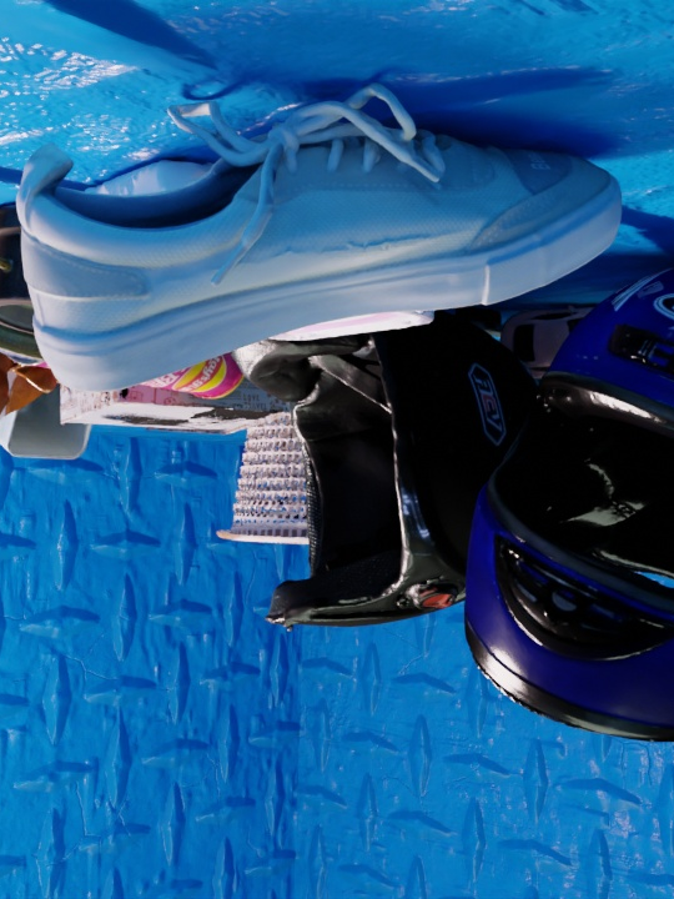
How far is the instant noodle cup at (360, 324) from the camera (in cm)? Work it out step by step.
Edge pixels: (88, 191), (432, 318)
Actual size ≈ 18.4 cm
Apparent size = √((432 - 88)² + (318 - 191)²) = 367 px
Focal length ≈ 1150 px
Distance from the camera = focal length × actual size / apparent size = 1150 × 18.4 / 367 = 57.7 cm
